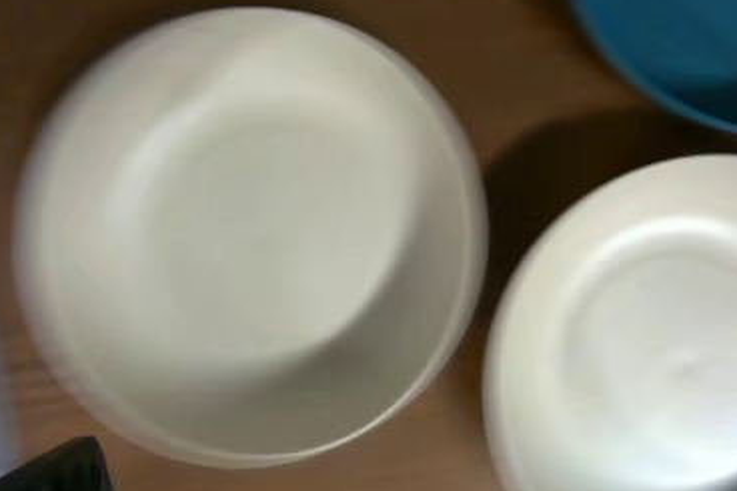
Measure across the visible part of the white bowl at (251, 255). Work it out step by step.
Physical span ≈ 20.5 cm
Edges: (147, 32), (349, 437)
Apparent span = √((349 − 147)² + (437 − 32)²) = 453 px
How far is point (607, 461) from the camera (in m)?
0.326
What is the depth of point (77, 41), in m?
0.336
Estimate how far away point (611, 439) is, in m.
0.326
